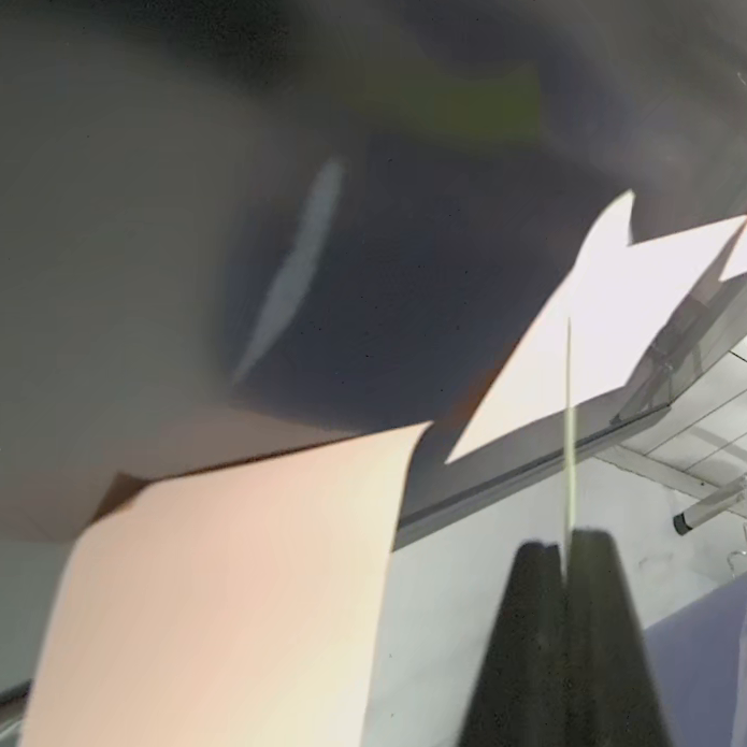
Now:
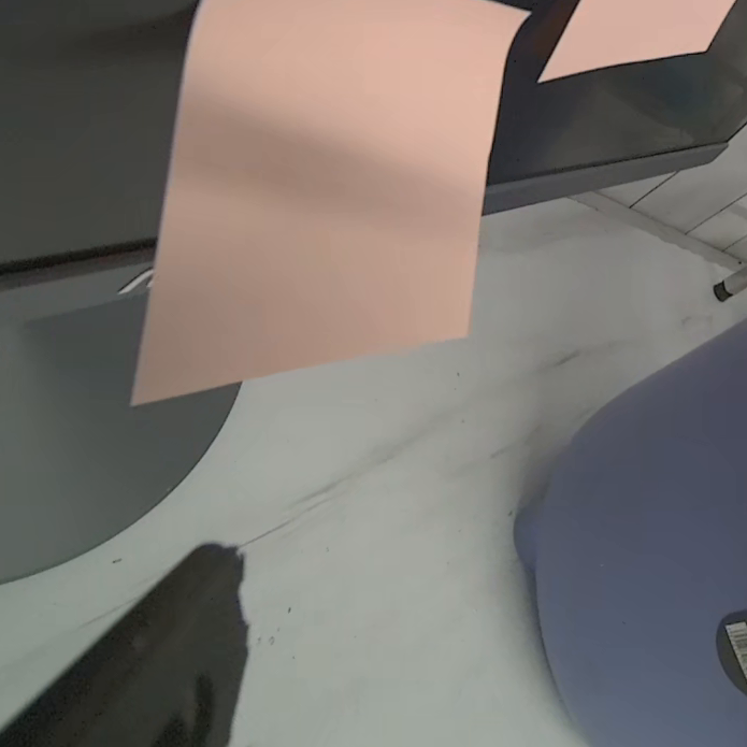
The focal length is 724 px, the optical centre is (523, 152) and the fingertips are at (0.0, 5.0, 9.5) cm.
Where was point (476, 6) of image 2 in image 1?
[369, 442]
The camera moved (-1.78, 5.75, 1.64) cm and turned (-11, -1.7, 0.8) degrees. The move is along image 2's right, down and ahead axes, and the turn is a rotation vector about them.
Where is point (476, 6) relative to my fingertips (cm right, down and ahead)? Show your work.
In image 1: (369, 442)
Lens distortion: small, but non-square pixels can throw off triangulation
Depth by eye ≈ 15.3 cm
Right of the camera ≈ -1.0 cm
Down from the camera ≈ -2.9 cm
Offset = (right, down, depth) - fingertips = (-1.0, -2.9, 15.3) - (0.0, 5.0, 9.5) = (-1.0, -7.9, 5.8) cm
Between the fingers? no
